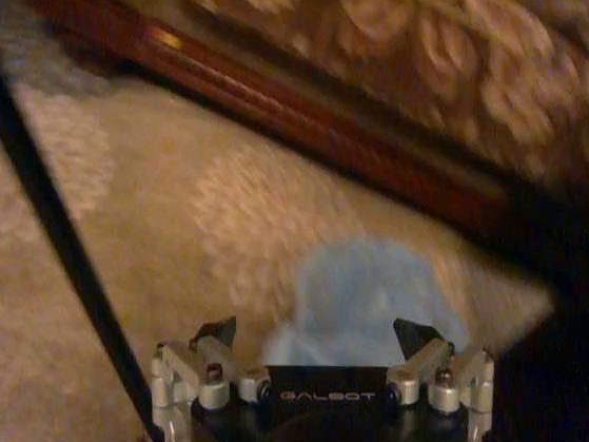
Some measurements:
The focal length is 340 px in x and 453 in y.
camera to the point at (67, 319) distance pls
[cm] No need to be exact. 52 cm
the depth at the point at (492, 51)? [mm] 675 mm
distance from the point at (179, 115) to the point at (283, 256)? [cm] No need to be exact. 40 cm
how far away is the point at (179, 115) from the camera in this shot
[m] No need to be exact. 0.88 m
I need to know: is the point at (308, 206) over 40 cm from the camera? Yes
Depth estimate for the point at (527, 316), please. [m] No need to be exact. 0.98 m
